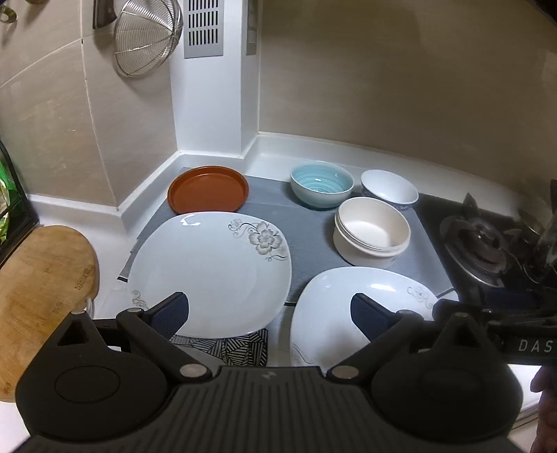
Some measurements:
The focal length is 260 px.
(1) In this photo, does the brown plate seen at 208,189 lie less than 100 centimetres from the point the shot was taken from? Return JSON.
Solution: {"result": true}
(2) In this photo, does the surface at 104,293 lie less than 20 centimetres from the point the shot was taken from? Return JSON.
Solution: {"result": false}
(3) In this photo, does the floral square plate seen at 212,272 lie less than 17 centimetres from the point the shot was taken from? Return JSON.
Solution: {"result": false}
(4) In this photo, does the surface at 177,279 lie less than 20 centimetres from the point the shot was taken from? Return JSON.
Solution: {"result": false}
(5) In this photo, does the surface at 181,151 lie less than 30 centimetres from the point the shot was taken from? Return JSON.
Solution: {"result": false}
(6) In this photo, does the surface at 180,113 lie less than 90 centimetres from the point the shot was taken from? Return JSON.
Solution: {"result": true}
